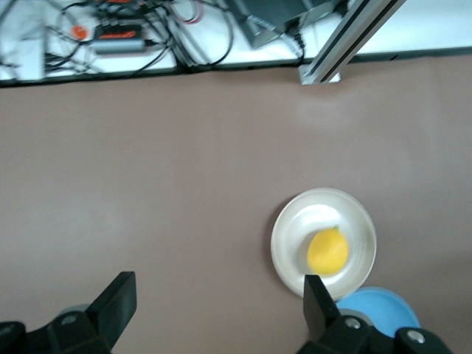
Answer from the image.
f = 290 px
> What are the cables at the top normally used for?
Carrying power or data
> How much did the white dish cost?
I can't tell the dish's price from the photo.
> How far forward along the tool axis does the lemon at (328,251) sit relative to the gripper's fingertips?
roughly 31.0 cm
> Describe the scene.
A yellow, lemon-like object sits in a white dish on a plain brownish surface, with a blue round item partly tucked beside it. Two black gripper fingers reach in from the bottom edge. Along the top are tangled cables, some electronic equipment and a metal bar.
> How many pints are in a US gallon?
8 pints
